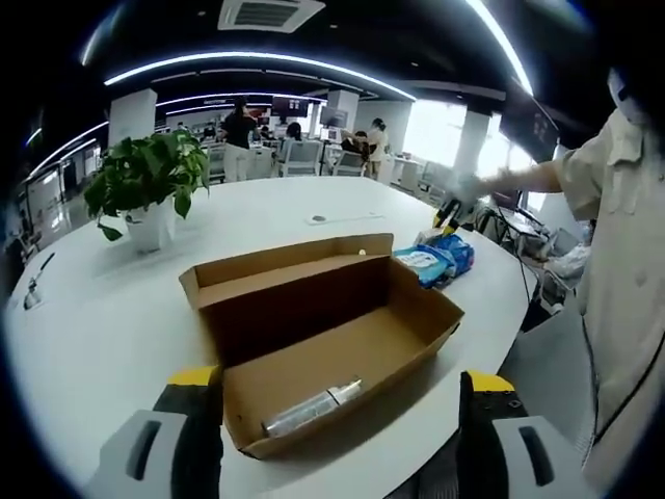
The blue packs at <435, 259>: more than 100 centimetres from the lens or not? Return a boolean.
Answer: false
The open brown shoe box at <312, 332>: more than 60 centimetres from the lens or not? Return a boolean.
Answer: false
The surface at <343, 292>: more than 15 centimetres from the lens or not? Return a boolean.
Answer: true
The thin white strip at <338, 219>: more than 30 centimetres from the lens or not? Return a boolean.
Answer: true
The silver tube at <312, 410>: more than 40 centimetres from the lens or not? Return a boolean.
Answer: false
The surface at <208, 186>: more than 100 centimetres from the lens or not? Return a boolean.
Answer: false
